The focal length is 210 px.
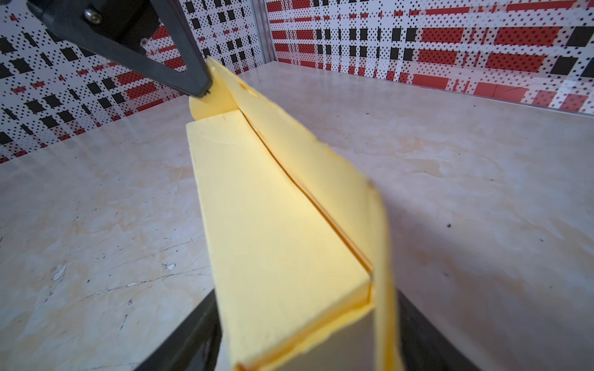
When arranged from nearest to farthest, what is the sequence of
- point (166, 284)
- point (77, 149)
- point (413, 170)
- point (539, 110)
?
1. point (166, 284)
2. point (413, 170)
3. point (539, 110)
4. point (77, 149)

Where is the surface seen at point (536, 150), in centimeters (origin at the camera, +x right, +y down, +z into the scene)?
(25.9, -3.1, 22.8)

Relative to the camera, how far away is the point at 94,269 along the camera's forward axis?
201 mm

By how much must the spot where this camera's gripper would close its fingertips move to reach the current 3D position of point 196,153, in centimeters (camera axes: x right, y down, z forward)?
(-6.0, -6.5, 2.7)

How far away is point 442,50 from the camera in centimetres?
39.0

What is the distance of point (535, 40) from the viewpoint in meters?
0.302

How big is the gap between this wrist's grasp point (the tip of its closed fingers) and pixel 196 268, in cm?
13.2

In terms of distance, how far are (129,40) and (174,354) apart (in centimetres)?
17.5

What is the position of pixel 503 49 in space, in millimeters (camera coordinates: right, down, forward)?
(322, -195, 330)

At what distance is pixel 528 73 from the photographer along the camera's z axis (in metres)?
0.324

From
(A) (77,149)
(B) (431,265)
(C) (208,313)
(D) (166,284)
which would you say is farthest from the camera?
(A) (77,149)

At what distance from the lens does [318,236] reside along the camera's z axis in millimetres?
79

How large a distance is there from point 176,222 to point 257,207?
185 millimetres

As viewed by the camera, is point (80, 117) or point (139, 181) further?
point (80, 117)

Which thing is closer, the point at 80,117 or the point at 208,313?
the point at 208,313

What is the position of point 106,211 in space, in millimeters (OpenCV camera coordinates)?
(-246, 36, 263)

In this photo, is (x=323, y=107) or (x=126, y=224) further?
(x=323, y=107)

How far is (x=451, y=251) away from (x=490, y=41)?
0.368 metres

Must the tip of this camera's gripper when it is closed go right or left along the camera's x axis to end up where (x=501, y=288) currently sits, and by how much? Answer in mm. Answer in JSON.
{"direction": "right", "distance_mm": 137}

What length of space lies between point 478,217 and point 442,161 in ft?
0.249

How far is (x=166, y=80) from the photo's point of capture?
5.27 inches

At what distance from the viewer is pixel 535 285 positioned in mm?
139

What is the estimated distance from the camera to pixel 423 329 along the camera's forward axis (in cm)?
6.4

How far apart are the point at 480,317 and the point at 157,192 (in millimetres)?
341

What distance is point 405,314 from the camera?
7.0 centimetres

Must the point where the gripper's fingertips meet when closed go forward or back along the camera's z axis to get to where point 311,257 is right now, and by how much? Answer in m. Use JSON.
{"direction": "back", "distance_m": 0.020}

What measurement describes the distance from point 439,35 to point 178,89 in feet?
1.501
